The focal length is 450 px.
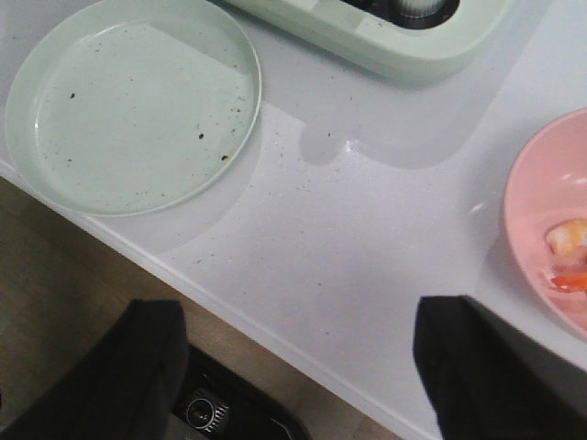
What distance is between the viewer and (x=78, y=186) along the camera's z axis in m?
0.319

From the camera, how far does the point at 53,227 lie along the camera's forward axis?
1.169 metres

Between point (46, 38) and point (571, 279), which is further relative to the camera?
point (46, 38)

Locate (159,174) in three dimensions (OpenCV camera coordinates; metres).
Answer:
(-0.092, -0.024, 0.316)

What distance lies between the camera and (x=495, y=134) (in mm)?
310

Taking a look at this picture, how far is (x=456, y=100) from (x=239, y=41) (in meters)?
0.162

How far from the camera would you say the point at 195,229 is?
0.991ft

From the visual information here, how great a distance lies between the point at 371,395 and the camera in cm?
25.9

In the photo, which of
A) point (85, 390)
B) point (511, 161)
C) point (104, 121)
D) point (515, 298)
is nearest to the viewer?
point (85, 390)

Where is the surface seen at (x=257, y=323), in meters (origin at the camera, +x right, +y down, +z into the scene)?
(-0.021, 0.070, 0.278)

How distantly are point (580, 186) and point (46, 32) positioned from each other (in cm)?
41.2

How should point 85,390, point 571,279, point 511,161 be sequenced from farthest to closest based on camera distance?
point 511,161 > point 571,279 > point 85,390

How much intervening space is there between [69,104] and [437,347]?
1.105 feet

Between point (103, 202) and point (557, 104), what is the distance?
31.9 cm

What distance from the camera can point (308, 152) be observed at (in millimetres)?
316

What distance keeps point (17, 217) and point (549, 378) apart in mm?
1348

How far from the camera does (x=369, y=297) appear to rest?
0.915 ft

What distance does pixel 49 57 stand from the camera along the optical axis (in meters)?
0.352

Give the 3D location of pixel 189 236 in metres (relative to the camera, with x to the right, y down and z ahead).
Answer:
(-0.067, 0.018, 0.301)

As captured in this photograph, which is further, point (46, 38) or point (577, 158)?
point (46, 38)

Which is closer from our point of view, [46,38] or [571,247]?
[571,247]

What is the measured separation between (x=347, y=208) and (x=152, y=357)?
0.736 ft

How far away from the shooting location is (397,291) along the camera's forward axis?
0.279 meters
